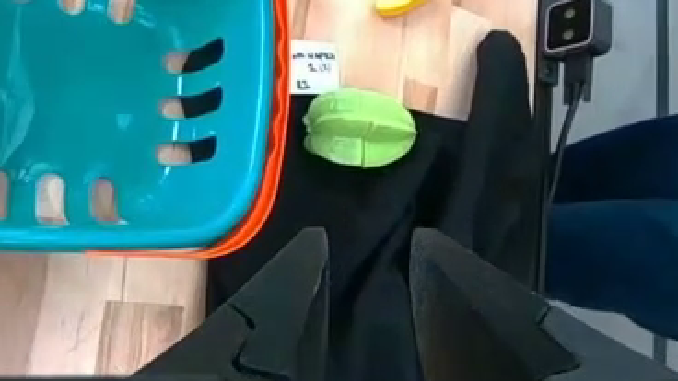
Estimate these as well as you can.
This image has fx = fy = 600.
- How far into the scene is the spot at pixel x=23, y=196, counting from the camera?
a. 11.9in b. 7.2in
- a
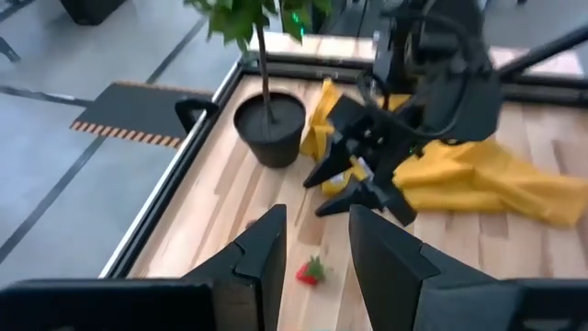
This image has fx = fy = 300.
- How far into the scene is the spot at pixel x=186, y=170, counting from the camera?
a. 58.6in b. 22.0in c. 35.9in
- b
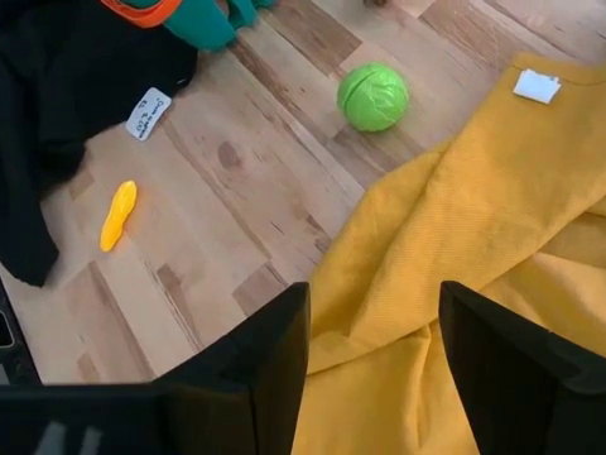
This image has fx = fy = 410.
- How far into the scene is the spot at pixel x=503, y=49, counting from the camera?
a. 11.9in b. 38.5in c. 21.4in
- a
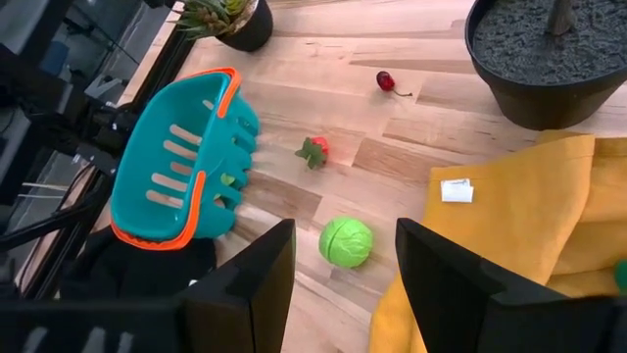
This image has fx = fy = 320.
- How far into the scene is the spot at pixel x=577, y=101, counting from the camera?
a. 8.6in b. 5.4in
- a
